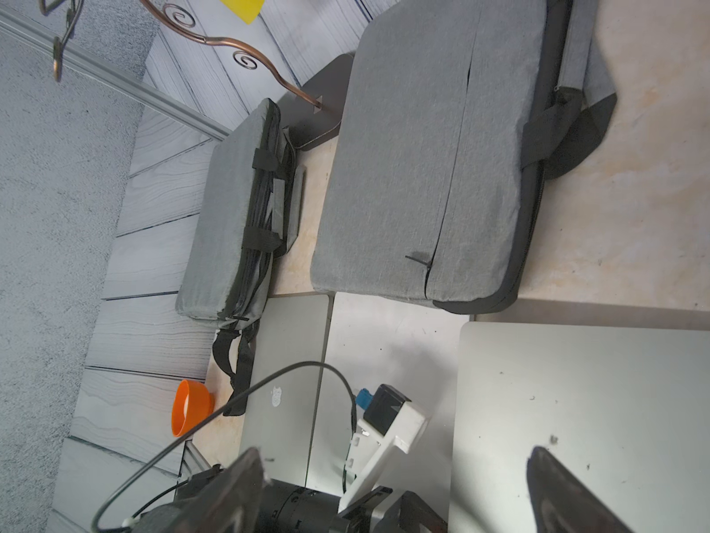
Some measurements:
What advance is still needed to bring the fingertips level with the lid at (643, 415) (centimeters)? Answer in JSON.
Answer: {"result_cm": 7.1}
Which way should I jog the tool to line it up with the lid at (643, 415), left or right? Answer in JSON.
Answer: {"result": "right"}
